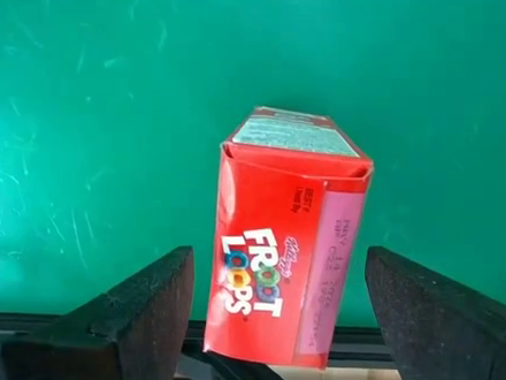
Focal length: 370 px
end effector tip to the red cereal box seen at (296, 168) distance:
3 cm
